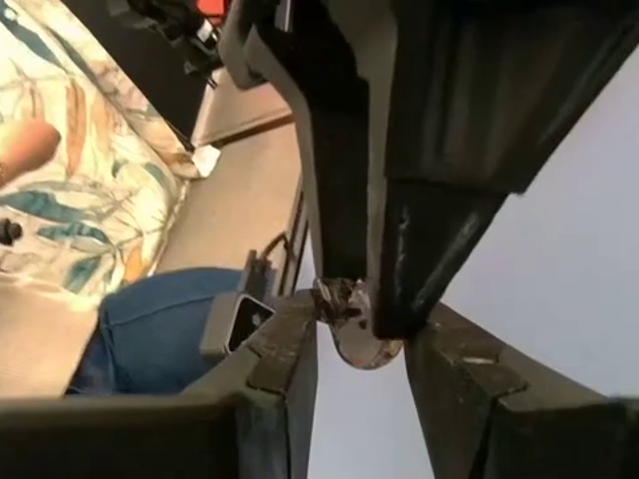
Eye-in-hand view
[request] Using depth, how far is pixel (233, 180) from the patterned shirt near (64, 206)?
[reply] 69 centimeters.
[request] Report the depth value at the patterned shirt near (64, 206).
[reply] 168 centimeters.
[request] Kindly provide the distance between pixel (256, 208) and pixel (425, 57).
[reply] 172 centimeters.
